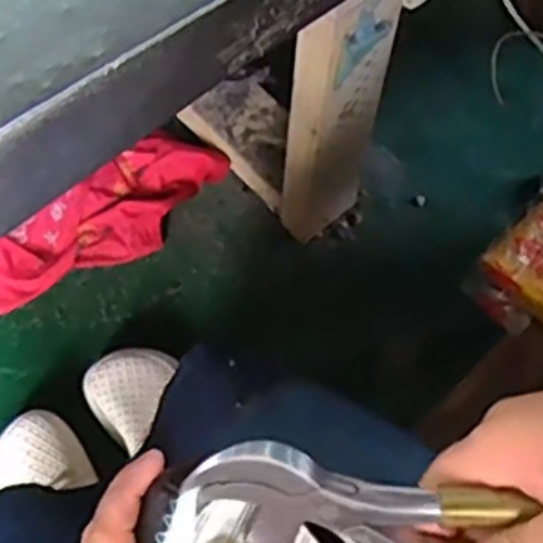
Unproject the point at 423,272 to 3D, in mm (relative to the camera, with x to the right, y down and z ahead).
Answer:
(211, 0, 1214)

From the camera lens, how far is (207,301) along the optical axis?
115.6 centimetres

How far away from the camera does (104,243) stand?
3.769 feet

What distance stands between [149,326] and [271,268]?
183 mm

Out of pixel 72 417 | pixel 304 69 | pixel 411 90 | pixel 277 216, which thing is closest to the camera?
pixel 304 69

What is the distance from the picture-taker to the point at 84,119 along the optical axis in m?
0.399

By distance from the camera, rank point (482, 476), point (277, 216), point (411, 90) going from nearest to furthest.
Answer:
point (482, 476) → point (277, 216) → point (411, 90)

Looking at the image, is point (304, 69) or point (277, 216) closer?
point (304, 69)

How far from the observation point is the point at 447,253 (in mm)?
1233

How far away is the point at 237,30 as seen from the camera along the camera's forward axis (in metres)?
0.438

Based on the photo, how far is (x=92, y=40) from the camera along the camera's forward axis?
0.406m

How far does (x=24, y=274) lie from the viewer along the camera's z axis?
1.130 m

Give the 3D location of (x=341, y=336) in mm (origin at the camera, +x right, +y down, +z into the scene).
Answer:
(92, 85, 1159)

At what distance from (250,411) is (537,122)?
3.139 ft

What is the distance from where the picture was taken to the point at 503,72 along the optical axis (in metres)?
1.327

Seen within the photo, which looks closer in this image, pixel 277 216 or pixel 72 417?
pixel 72 417

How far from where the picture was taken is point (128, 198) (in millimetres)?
1166

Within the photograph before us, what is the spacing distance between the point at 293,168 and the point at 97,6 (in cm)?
60.9

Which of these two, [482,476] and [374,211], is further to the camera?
[374,211]

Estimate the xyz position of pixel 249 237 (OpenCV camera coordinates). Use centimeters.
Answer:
(-3.1, -4.8, 118.8)

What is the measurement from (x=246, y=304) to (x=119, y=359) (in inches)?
8.05

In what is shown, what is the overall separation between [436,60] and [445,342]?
0.456m

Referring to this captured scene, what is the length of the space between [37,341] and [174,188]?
26.6 cm
